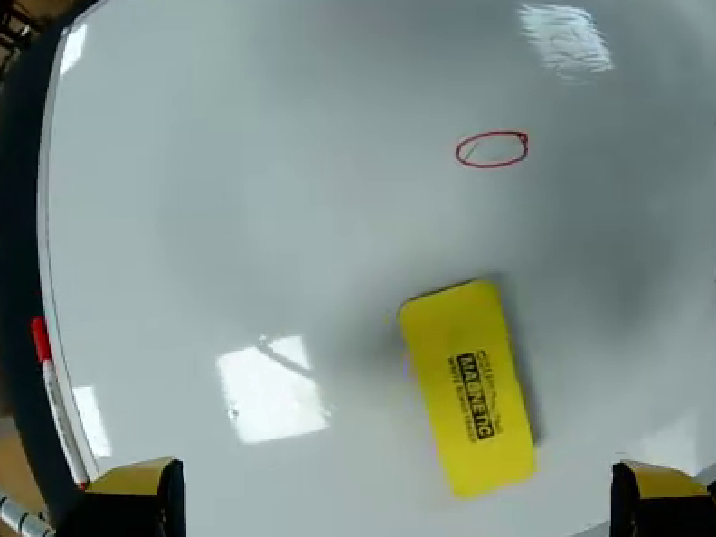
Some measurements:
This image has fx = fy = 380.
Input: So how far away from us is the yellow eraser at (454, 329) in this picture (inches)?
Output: 7.1
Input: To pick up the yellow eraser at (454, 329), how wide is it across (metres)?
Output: 0.047
